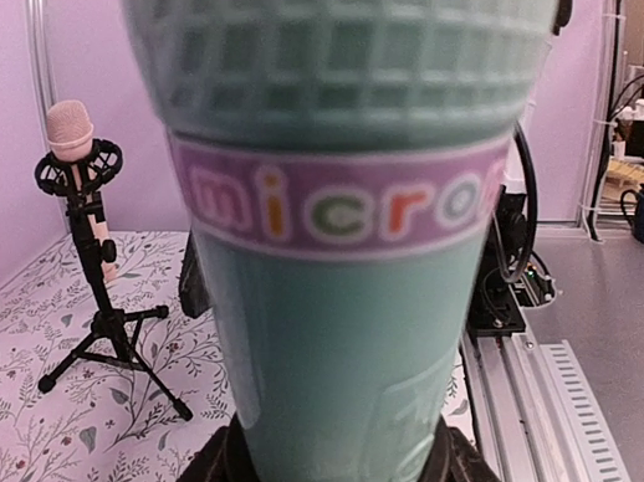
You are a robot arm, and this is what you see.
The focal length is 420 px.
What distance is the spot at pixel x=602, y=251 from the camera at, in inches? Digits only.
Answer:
23.4
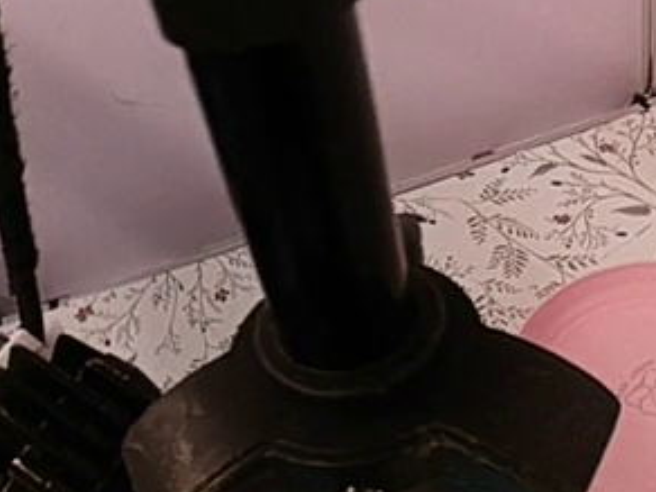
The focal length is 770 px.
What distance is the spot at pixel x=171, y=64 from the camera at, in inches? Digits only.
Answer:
24.5
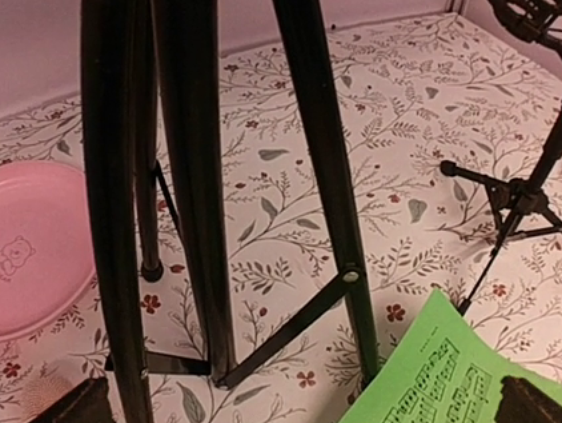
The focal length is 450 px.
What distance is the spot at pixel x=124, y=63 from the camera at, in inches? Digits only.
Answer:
3.8
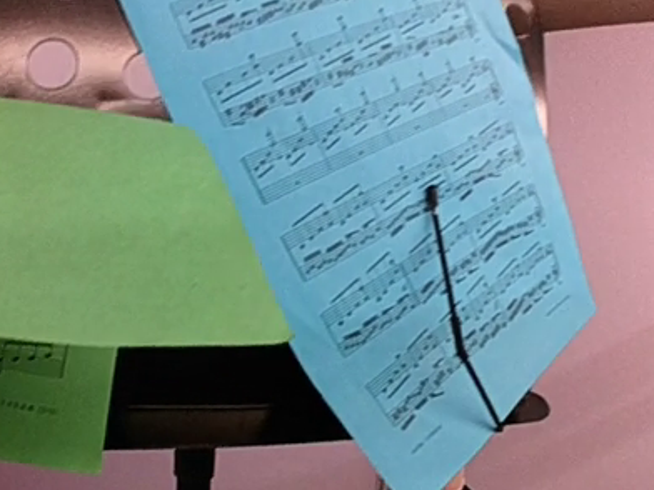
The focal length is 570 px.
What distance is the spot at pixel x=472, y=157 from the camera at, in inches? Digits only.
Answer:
12.2
